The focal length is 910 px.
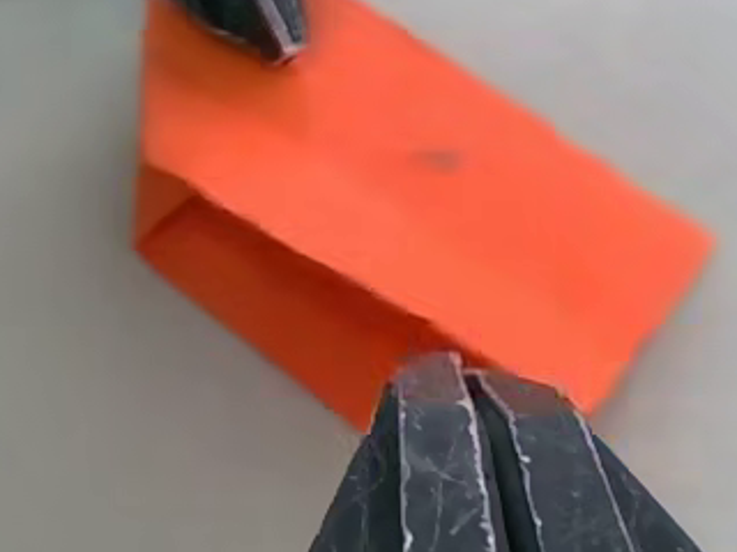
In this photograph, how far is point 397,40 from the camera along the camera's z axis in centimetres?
17.9

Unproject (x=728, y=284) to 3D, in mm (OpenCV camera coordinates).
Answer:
(65, 2, 161)

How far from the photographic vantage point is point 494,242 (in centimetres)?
15.0

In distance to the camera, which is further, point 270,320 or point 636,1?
point 636,1

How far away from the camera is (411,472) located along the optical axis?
0.070 metres

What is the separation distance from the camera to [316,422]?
5.65 inches

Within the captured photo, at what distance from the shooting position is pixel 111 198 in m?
0.161

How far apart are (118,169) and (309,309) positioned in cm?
4.5

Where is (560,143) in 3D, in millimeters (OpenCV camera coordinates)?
(36, -25, 169)

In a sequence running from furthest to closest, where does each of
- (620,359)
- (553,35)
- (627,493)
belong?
(553,35)
(620,359)
(627,493)

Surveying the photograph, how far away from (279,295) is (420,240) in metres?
0.025

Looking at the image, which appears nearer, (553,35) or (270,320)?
(270,320)

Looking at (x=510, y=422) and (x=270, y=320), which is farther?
(x=270, y=320)

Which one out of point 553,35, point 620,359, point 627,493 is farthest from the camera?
point 553,35

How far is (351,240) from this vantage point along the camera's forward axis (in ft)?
0.484

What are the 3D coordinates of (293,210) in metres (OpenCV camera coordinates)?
(-0.012, -0.011, 0.150)

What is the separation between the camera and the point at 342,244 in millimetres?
147

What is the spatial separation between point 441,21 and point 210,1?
0.047 metres

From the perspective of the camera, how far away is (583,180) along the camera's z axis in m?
0.164

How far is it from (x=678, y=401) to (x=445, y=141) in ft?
0.201

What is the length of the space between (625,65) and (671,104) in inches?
0.50

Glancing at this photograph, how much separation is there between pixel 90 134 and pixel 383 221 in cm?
5.8

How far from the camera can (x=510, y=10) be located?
0.188 meters
